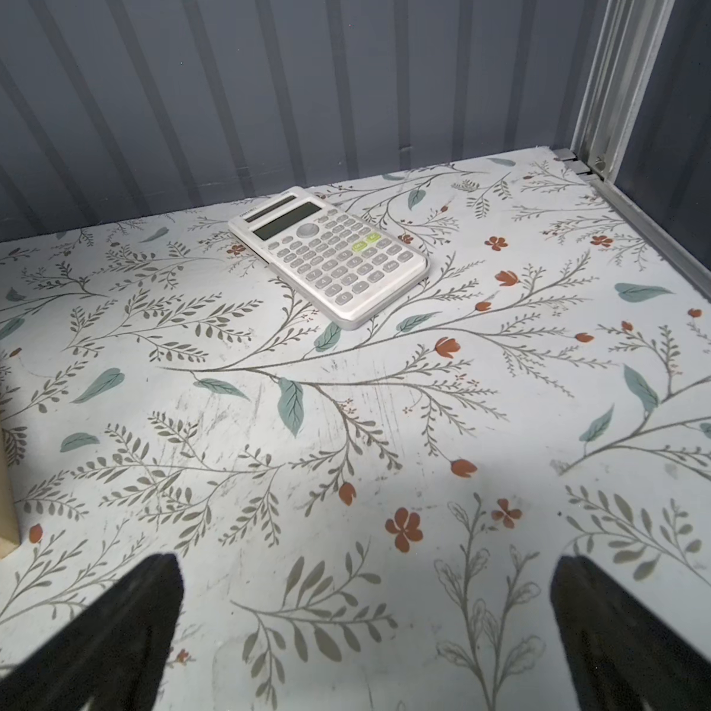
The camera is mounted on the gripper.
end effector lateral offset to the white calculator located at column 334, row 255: left by 29mm
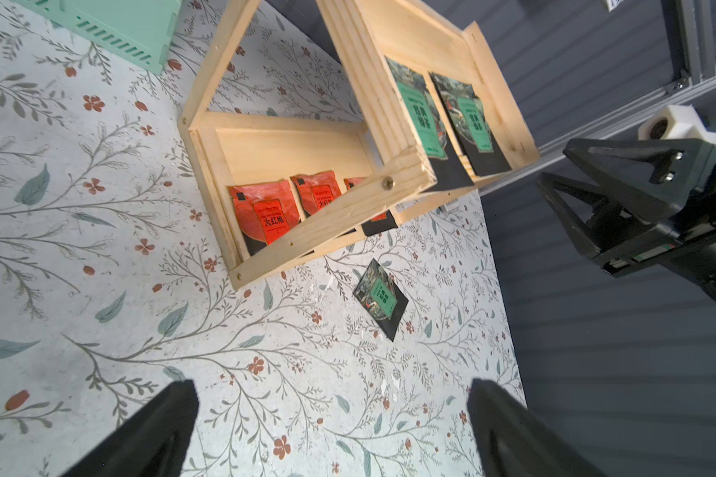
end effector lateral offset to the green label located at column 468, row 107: right by 124mm
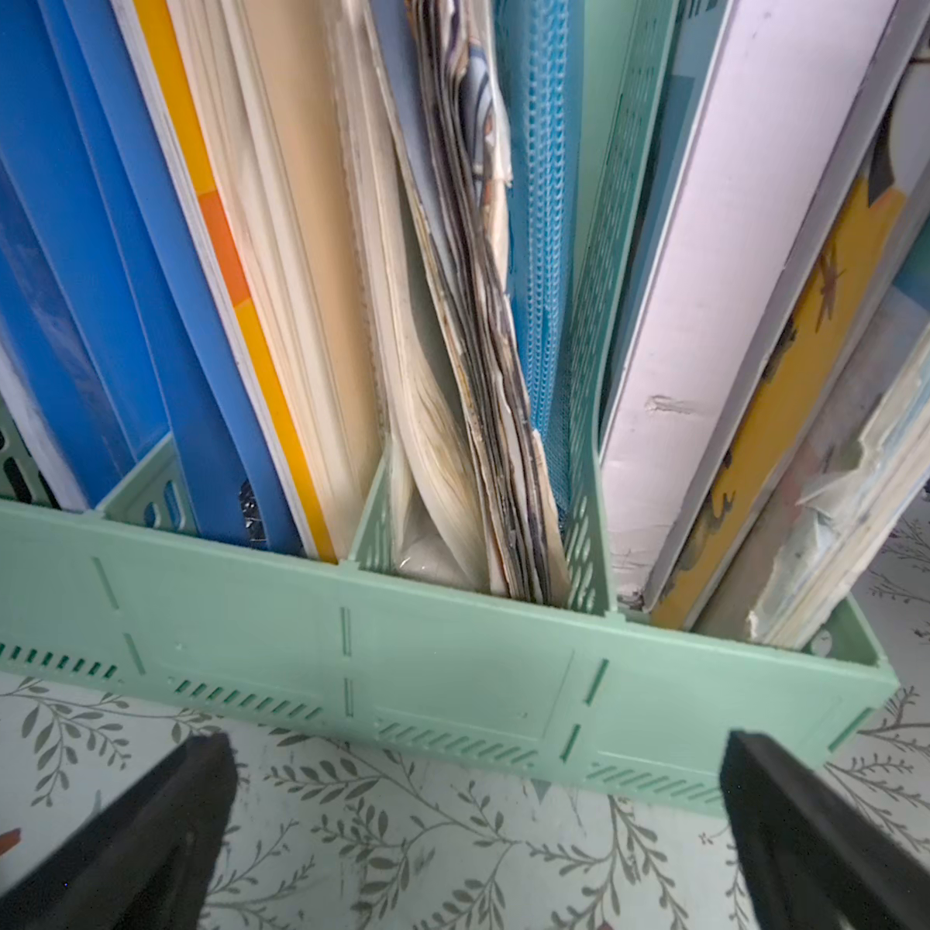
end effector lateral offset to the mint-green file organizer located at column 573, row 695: right by 33mm
